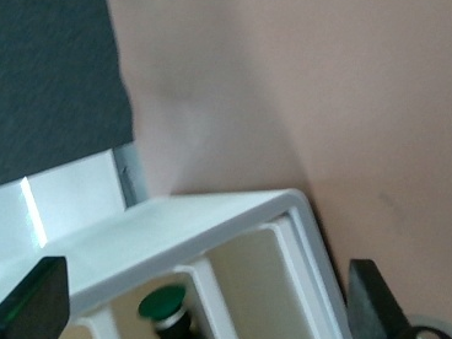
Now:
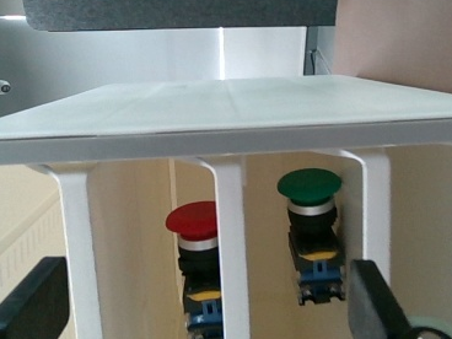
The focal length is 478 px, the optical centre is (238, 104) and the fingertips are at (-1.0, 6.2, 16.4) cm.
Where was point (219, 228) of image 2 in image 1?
out of view
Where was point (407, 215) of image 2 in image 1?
[237, 293]
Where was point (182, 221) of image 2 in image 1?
out of view
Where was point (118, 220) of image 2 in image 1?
out of view
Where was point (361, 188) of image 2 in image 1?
[198, 288]
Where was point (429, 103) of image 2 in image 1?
[221, 210]
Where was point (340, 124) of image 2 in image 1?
[169, 249]
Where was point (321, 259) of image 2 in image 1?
out of view
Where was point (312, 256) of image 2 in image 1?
out of view
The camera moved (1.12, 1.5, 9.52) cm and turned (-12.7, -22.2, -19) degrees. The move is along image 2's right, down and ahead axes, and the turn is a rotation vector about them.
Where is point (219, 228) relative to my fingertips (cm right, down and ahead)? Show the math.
In image 1: out of view, so can't triangulate
Depth by eye ≈ 21.1 cm
Right of the camera = (x − centre x) × depth / focal length = (219 − 238) × 21.1 / 478 = -0.8 cm
Down from the camera = (y − centre y) × depth / focal length = (228 − 104) × 21.1 / 478 = 5.5 cm
Offset = (right, down, depth) − fingertips = (-0.8, 5.5, 21.1) − (-1.0, 6.2, 16.4) = (0.2, -0.7, 4.7) cm
Between the fingers? no
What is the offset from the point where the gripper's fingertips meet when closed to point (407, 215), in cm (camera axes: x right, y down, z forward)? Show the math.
In image 1: (237, 293)
Lens distortion: small
Without the rotation = (237, 293) rotated by (12.7, 22.2, 19) degrees = (377, 206)
Shift in x = 377 − 407 = -30 px
Pixels from centre = 377 − 238 = 139 px
Depth = (focal length × move right − pixels from centre × move ahead) / shift = (478 × 1.12 − 139 × 9.52) / (-30) = (535.36 − 1323.28) / (-30) = -787.92 / (-30) = 26.3 cm
Right of the camera = (x − centre x) × depth / focal length = (407 − 238) × 26.3 / 478 = 9.3 cm
Down from the camera = (y − centre y) × depth / focal length = (215 − 104) × 26.3 / 478 = 6.1 cm
Offset = (right, down, depth) − fingertips = (9.3, 6.1, 26.3) − (-1.0, 6.2, 16.4) = (10.3, -0.1, 9.9) cm
Between the fingers? no
